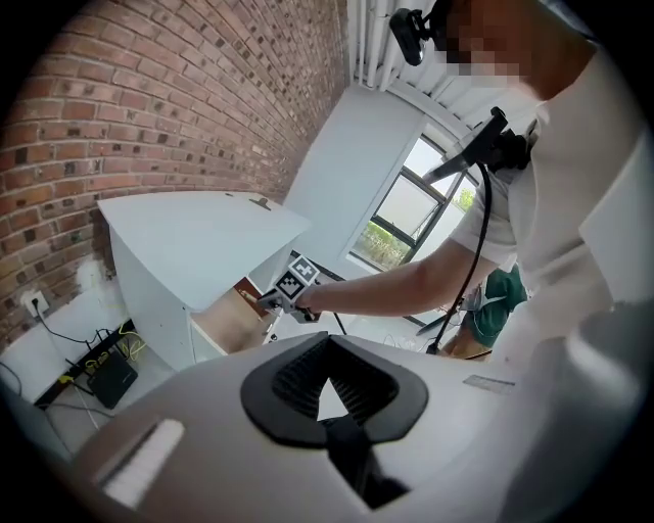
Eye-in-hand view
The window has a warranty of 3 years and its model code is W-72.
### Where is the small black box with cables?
The small black box is on the floor next to the white cabinet.

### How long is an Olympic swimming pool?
50 metres

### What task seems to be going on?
Opening or closing a drawer

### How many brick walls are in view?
One brick wall

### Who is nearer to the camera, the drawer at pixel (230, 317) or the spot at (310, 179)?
drawer at pixel (230, 317)

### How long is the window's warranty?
3 years

